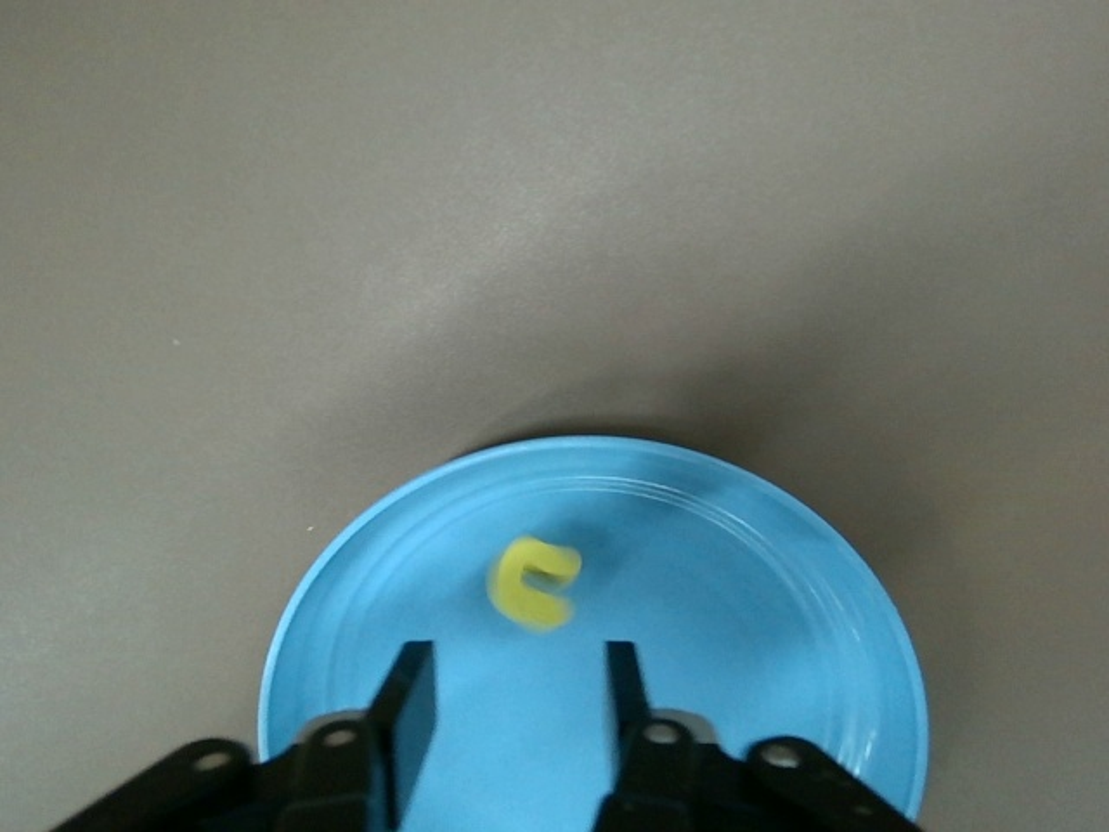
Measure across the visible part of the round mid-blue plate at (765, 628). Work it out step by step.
Actual size ≈ 17.9 cm
Edge pixels: (276, 634), (907, 634)
Apparent size = 907 - 276 = 631 px
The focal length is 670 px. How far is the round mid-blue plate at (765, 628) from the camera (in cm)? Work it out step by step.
Distance = focal length * actual size / apparent size = 670 * 17.9 / 631 = 19.0 cm
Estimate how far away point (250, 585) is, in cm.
21.8
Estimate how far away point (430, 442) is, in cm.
20.7
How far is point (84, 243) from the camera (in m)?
0.200
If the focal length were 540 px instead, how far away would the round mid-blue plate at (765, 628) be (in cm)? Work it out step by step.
Distance = focal length * actual size / apparent size = 540 * 17.9 / 631 = 15.3 cm
